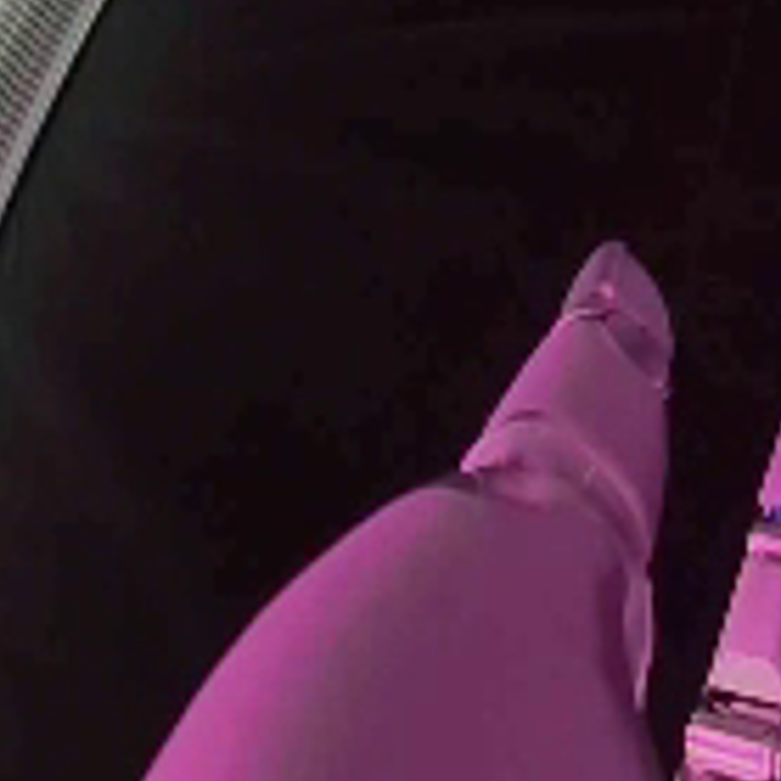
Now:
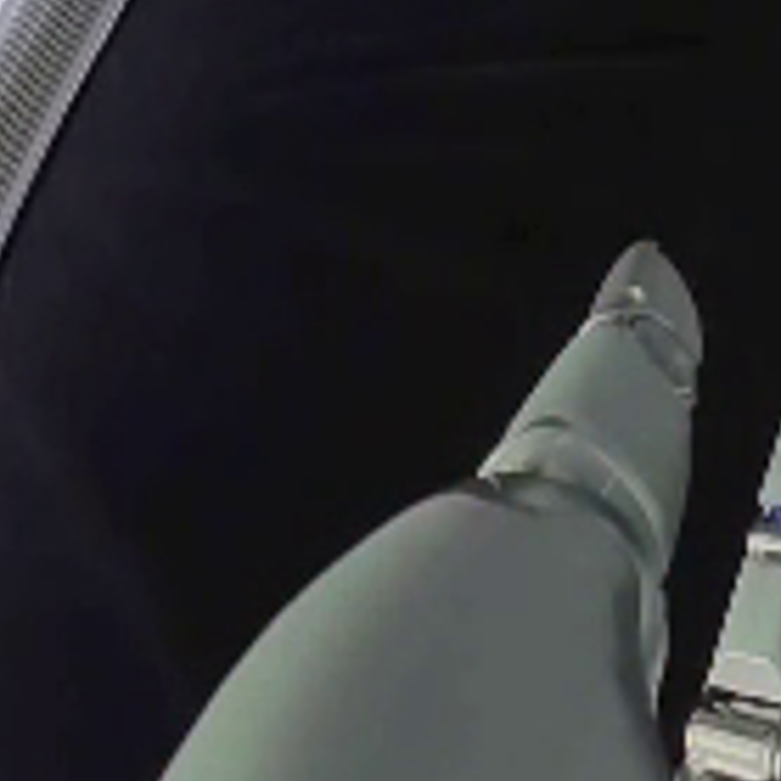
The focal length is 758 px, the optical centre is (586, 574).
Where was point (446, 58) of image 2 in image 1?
[451, 12]
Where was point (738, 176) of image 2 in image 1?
[742, 130]
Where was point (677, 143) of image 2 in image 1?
[681, 96]
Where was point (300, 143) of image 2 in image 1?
[304, 95]
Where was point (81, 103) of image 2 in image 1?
[83, 59]
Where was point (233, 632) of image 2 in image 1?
[239, 578]
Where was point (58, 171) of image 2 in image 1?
[61, 127]
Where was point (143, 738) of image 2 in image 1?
[150, 685]
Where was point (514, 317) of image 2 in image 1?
[518, 267]
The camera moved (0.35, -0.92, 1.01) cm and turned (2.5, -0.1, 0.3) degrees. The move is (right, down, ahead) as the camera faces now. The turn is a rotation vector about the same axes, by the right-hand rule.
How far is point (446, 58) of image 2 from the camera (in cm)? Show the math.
Same point in image 1: (451, 12)
Lens distortion: too large to triangulate
Estimated depth ≈ 85.9 cm
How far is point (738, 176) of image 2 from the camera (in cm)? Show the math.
Same point in image 1: (742, 130)
Lens distortion: too large to triangulate
Estimated depth ≈ 70.2 cm
